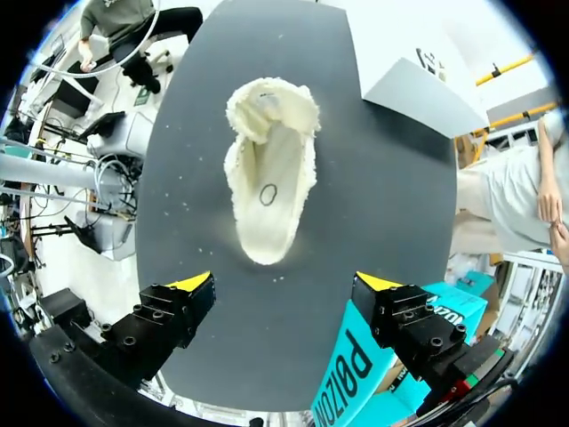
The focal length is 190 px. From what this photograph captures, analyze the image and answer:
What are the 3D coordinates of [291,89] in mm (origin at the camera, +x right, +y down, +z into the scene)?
(5, -104, 137)

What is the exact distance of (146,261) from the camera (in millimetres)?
257

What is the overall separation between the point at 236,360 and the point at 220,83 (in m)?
0.526

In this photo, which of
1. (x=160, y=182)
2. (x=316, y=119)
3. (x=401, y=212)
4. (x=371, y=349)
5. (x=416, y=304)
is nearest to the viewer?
(x=416, y=304)

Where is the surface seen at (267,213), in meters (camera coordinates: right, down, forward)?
(-0.026, 0.004, 0.266)

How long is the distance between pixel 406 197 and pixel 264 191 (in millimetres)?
264

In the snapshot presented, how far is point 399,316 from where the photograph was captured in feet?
0.196

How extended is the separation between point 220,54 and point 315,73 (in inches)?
7.67

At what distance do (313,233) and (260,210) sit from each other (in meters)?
0.088

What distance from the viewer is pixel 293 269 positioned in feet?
0.930

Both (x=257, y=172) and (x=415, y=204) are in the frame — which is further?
(x=415, y=204)

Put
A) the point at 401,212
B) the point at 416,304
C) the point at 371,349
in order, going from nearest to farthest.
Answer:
the point at 416,304, the point at 371,349, the point at 401,212

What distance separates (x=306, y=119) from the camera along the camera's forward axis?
172mm

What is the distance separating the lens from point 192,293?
81mm

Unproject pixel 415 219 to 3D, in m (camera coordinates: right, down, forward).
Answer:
(0.257, 0.017, 0.309)

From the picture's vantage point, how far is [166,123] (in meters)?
0.257

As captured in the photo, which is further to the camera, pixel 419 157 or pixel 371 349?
pixel 419 157

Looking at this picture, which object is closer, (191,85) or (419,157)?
(191,85)

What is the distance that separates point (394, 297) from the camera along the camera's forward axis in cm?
6.6

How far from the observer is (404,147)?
0.999 feet

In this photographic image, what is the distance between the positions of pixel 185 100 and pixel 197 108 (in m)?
0.037

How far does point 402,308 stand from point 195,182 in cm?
29.2

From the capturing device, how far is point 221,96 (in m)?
0.267
